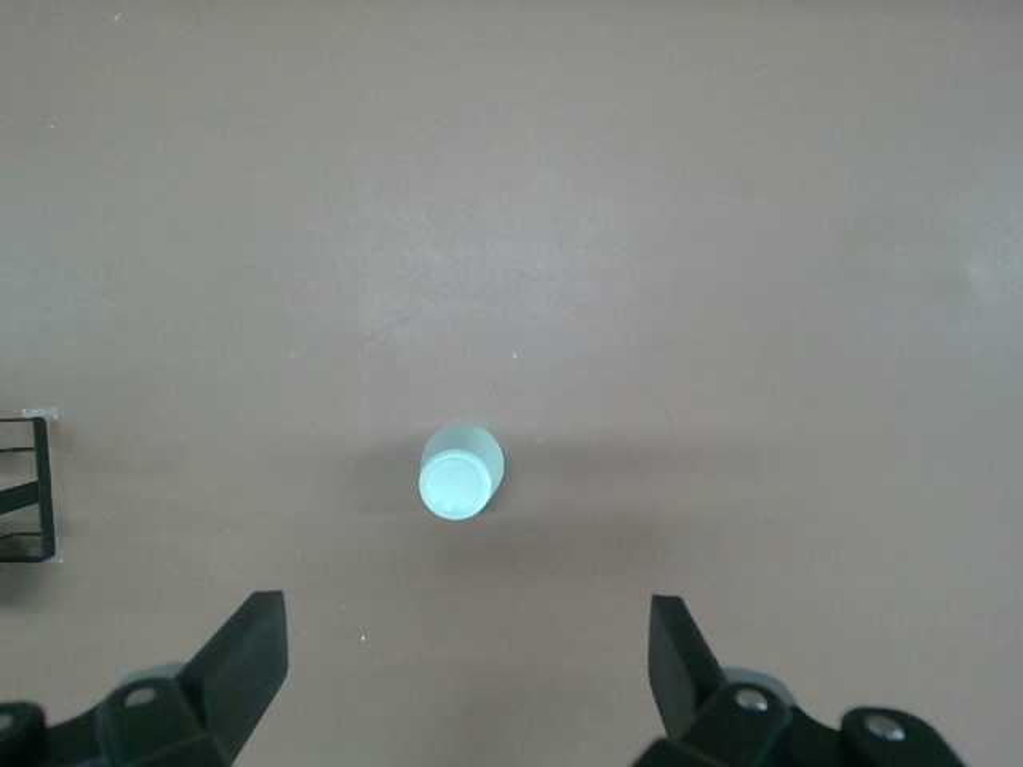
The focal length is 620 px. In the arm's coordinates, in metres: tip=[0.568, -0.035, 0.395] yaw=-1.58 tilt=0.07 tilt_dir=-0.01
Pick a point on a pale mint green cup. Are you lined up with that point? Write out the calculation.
Pale mint green cup: at (464, 459)
Spot straight below the gripper: (499, 433)
Gap right in the image ≈ -0.026 m
Gap up in the image ≈ -0.010 m
Image right, in the arm's axes = (cos(yaw), sin(yaw)) = (cos(-1.58), sin(-1.58)) = (-0.009, -1.000)
Image up, in the arm's axes = (-sin(yaw), cos(yaw)) = (1.000, -0.009)
Move = gap right · image right + gap up · image up = -0.026 · (-0.009, -1.000) + (-0.010) · (1.000, -0.009) = (-0.010, 0.026) m
Target = tip + move = (0.568, -0.035) + (-0.010, 0.026) = (0.558, -0.009) m
Distance to move = √((-0.010)² + 0.026²) = 0.028 m
Lined up (within 0.02 m)? 0.028 ≥ 0.02, so no
